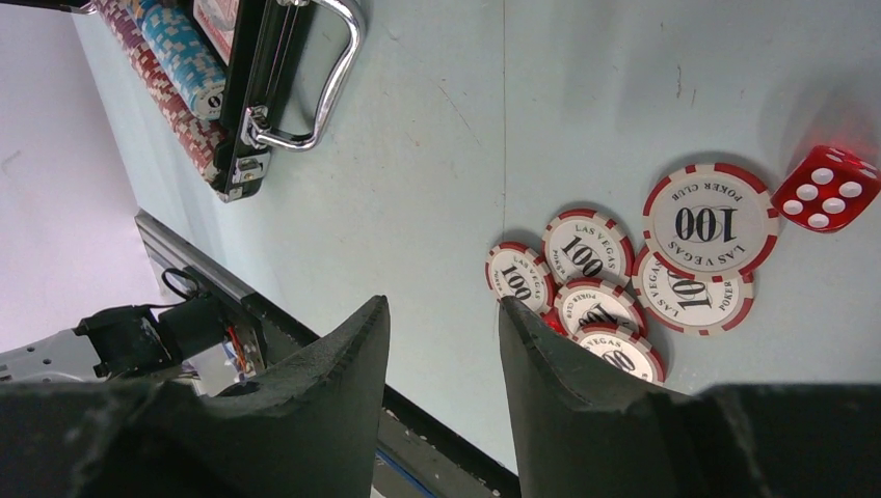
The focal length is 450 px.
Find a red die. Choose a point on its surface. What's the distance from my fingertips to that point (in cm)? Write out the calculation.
Where the fingertips would meet: at (441, 303), depth ≈ 14.9 cm
Red die: at (826, 187), depth ≈ 11.2 cm
Forward = object depth - fingertip depth = 11.2 - 14.9 = -3.7 cm
Right of the fingertips ≈ 9.8 cm
Down from the fingertips ≈ -3.4 cm
Distance = sqrt(forward^2 + right^2 + down^2) = sqrt((-3.7)^2 + 9.8^2 + (-3.4)^2) = 11.0 cm
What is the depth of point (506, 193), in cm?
20.3
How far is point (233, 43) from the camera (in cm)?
23.4
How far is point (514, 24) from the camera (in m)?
0.17
